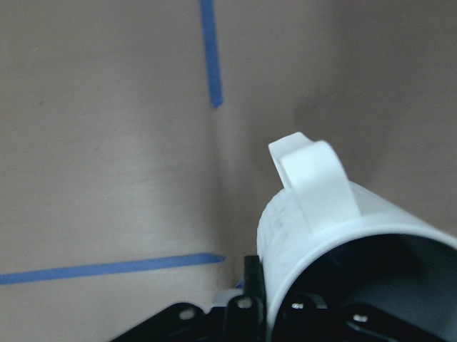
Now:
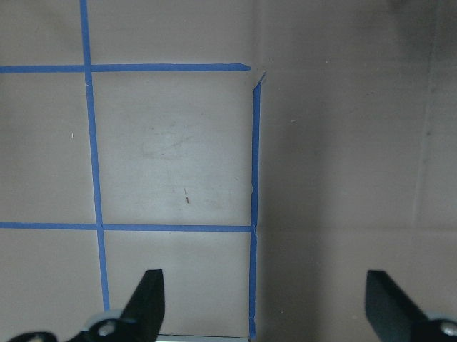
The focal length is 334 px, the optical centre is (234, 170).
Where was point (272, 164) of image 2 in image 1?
out of view
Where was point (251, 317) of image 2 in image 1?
out of view
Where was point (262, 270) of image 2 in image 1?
out of view
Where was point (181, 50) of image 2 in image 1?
[124, 241]
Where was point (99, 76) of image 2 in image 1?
[9, 287]
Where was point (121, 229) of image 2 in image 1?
out of view
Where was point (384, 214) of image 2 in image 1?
out of view
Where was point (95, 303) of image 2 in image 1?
out of view
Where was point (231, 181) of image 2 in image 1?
out of view
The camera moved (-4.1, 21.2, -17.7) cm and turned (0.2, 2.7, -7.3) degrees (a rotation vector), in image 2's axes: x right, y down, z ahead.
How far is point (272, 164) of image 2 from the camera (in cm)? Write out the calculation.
Same point in image 1: out of view, so can't triangulate
Depth by eye ≈ 48.6 cm
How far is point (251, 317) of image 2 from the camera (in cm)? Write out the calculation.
Same point in image 1: out of view, so can't triangulate
Depth by eye ≈ 53.8 cm
